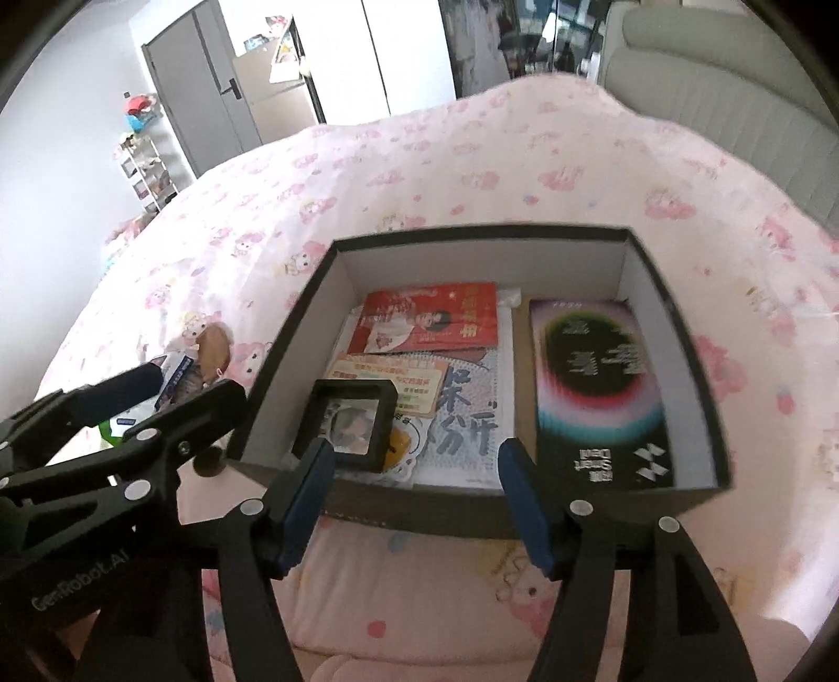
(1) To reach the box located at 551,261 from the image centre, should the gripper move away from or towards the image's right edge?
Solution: Towards
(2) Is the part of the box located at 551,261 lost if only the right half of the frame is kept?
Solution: No
